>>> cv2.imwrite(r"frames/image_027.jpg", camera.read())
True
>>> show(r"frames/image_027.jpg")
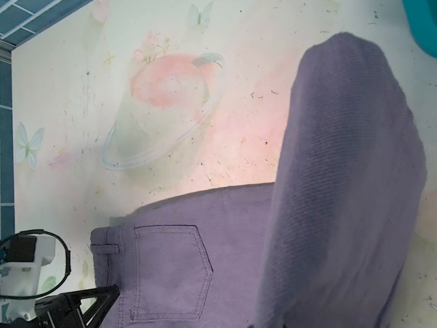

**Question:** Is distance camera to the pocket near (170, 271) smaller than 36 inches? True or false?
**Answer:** True

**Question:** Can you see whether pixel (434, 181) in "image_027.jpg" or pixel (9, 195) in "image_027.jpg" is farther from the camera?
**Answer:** Pixel (9, 195) in "image_027.jpg"

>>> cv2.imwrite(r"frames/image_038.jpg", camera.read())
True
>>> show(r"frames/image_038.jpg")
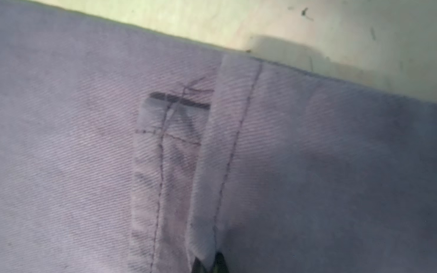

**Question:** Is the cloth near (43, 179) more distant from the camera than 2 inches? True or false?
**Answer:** True

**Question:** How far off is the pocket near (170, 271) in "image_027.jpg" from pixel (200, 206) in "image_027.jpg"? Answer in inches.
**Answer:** 3.8 inches

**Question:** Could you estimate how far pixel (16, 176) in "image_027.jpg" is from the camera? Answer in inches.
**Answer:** 26.1 inches

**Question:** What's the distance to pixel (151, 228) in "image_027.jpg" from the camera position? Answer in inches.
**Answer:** 16.1 inches

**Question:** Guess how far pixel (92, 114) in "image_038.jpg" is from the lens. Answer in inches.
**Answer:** 3.7 inches

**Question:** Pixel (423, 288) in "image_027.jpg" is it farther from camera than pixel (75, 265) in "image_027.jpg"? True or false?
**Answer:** False

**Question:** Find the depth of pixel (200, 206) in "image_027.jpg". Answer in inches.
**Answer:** 14.6 inches

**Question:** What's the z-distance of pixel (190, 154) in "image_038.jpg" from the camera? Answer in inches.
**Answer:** 3.6 inches

